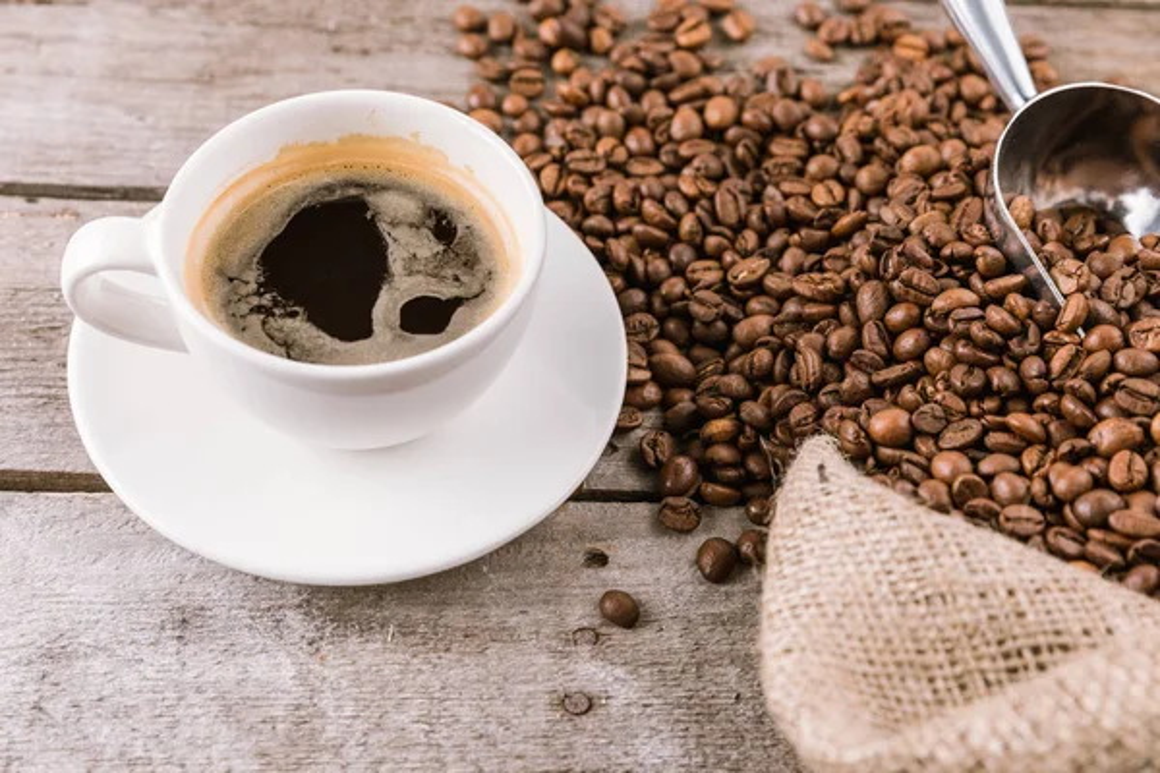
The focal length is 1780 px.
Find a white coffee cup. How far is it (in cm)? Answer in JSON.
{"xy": [296, 381], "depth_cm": 41.0}
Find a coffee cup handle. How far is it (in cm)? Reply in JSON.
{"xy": [111, 292], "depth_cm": 43.1}
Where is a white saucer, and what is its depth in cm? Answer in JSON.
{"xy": [362, 489], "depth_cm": 45.3}
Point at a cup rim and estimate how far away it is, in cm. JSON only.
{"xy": [372, 368], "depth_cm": 40.9}
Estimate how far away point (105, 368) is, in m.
0.464
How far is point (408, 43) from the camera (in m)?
0.612
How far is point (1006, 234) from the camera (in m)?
0.508
